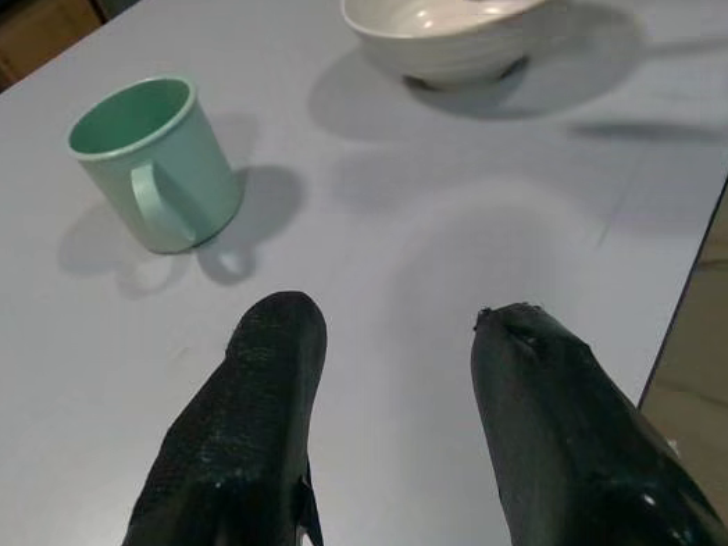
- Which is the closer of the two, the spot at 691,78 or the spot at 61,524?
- The spot at 61,524.
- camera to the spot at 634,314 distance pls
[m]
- 0.252 m.
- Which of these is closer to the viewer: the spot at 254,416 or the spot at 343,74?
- The spot at 254,416.
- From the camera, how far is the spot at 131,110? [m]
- 0.357 m.
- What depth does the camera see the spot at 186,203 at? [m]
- 0.333 m.
